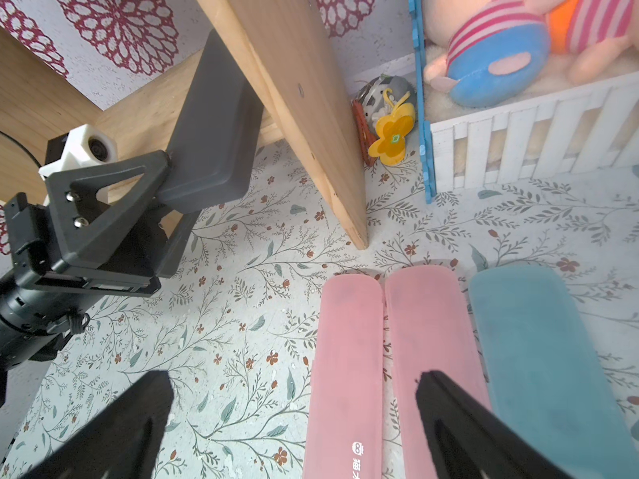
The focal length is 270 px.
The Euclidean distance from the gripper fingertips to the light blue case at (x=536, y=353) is 25.8 cm.
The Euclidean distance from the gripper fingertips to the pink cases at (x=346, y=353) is 22.7 cm.
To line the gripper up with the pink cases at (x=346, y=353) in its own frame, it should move 5.8 cm right and 15.8 cm down.
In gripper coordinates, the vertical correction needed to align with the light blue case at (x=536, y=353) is 10.4 cm down.
